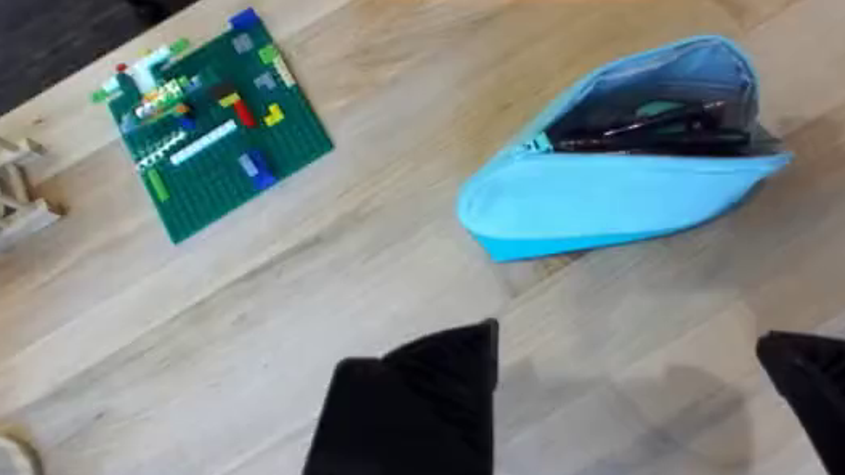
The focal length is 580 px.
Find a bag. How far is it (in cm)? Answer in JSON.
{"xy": [594, 183], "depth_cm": 39.1}
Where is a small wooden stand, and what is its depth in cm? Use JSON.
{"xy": [20, 214], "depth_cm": 50.7}
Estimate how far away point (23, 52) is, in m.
1.570
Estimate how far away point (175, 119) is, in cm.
51.9
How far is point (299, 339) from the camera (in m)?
0.474
